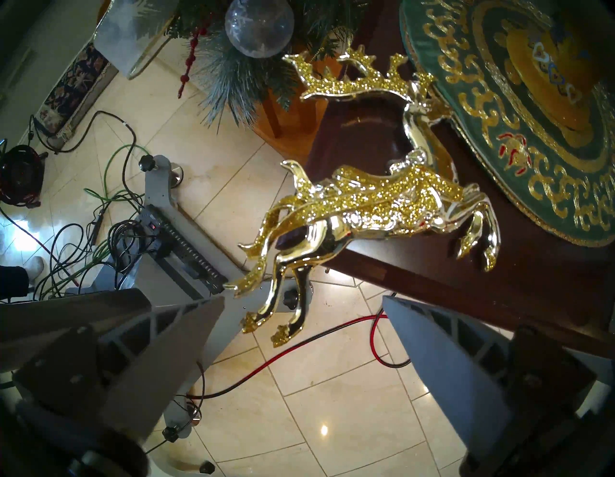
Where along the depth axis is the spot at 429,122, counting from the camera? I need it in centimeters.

roughly 11.0 cm

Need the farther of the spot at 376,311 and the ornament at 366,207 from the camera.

the spot at 376,311

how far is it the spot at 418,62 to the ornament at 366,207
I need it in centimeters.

roughly 9.6 cm

